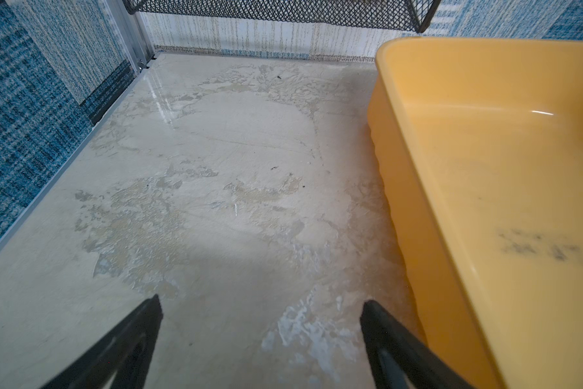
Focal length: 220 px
Calculate the gripper-frame translation, excluding approach, that aligns the gripper with the yellow tray located at (x=476, y=108). 9.8 inches to the right, 2.1 inches up
How far is the yellow tray located at (x=476, y=108) beyond where the jaws currently end, along the gripper axis? 8.0 inches
